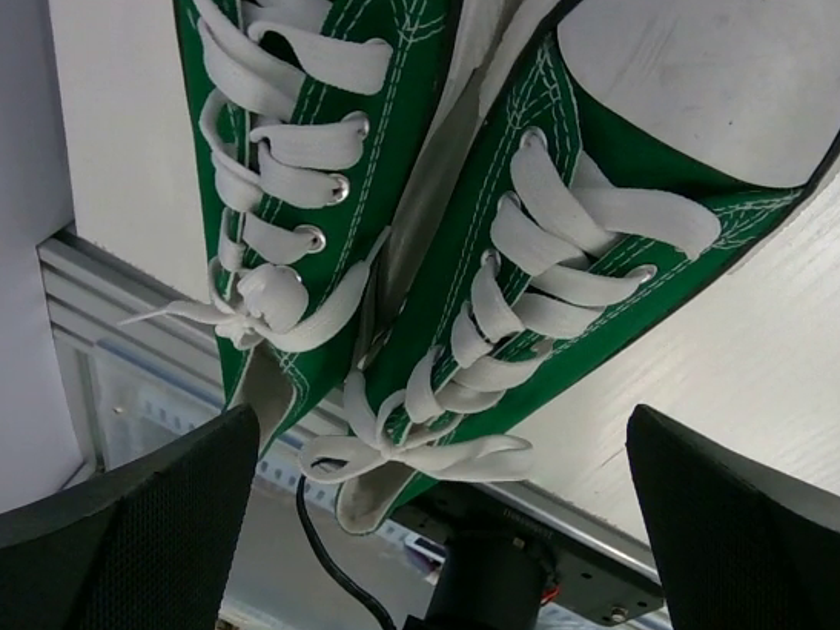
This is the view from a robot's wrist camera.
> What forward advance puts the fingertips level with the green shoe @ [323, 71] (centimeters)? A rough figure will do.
5cm.
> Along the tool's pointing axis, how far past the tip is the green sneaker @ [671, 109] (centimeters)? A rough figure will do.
4cm.
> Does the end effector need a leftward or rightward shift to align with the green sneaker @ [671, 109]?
Right.
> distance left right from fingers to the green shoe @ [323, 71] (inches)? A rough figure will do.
1in to the left.
